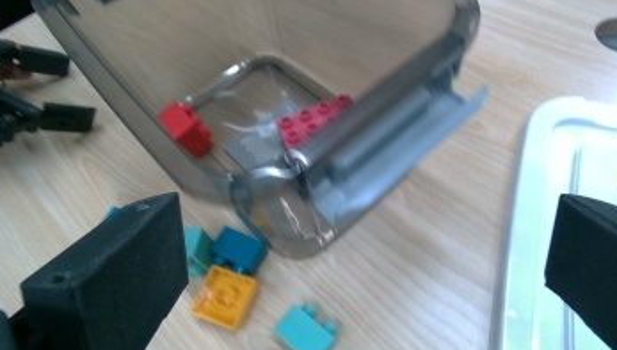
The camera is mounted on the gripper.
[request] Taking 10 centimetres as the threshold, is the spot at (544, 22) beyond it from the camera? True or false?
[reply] true
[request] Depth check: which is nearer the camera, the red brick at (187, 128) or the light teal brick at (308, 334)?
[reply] the light teal brick
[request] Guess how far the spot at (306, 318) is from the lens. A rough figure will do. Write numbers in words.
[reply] twenty-two centimetres
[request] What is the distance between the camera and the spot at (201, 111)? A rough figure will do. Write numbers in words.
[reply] thirty-five centimetres
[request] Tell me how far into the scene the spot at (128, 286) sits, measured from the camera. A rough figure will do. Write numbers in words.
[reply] seven centimetres
